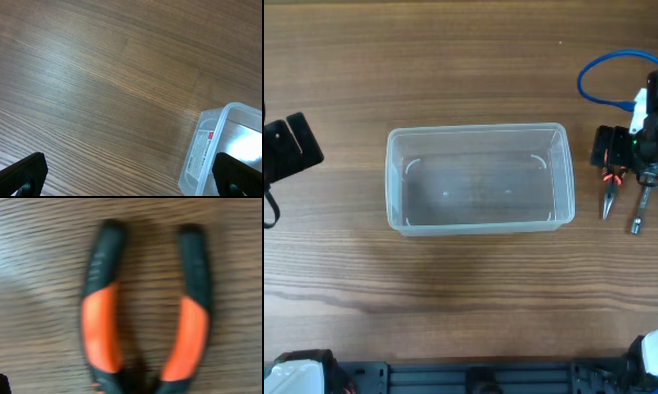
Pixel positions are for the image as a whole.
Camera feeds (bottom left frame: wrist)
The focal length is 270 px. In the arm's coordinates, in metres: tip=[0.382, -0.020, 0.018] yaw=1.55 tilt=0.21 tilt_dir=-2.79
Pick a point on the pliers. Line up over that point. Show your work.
Pliers: pixel (185, 342)
Spot straight below the gripper: (143, 350)
Gap right in the image ~ 0.018 m
Gap up in the image ~ 0.012 m
Image right, in the arm's axes = (cos(yaw), sin(yaw)) = (cos(1.55), sin(1.55)) = (0.021, 1.000)
Image up, in the arm's axes = (-sin(yaw), cos(yaw)) = (-1.000, 0.021)
Move = gap right * image right + gap up * image up = 0.018 * (0.021, 1.000) + 0.012 * (-1.000, 0.021) = (-0.012, 0.018) m
New position = tip + move = (0.382, -0.020) + (-0.012, 0.018) = (0.370, -0.002) m
Distance to move = sqrt((-0.012)**2 + 0.018**2) = 0.022 m
Lined up before the move (within 0.02 m)? 0.022 >= 0.02, so no
